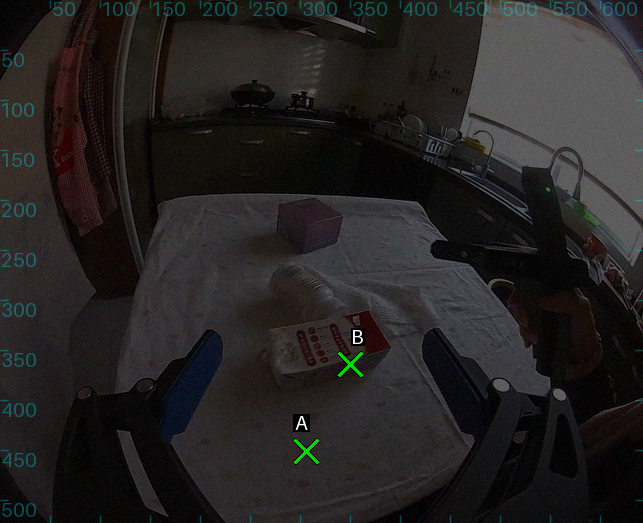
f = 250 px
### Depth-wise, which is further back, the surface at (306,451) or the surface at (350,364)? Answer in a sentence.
The surface at (350,364) is further away.

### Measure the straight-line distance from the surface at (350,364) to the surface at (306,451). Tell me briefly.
Roughly 9.2 cm.

